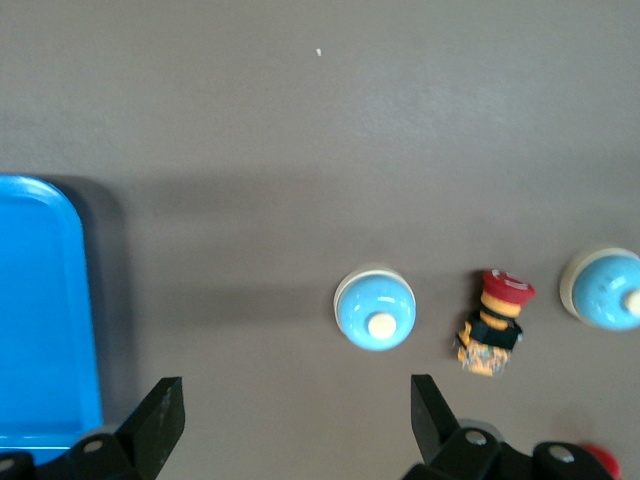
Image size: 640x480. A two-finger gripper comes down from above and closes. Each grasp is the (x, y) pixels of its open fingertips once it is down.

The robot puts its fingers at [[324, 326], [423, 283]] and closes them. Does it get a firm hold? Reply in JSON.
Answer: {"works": true}

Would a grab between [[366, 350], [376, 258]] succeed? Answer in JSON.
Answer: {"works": true}

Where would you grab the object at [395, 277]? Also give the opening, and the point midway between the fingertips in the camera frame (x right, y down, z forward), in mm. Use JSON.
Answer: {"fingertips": [[325, 322], [422, 287]], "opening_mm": 81, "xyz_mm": [40, 50, 303]}

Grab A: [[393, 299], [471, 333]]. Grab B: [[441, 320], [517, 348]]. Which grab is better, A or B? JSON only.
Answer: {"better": "B", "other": "finger_hits_object"}

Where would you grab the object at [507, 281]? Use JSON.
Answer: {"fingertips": [[453, 309], [524, 326]]}

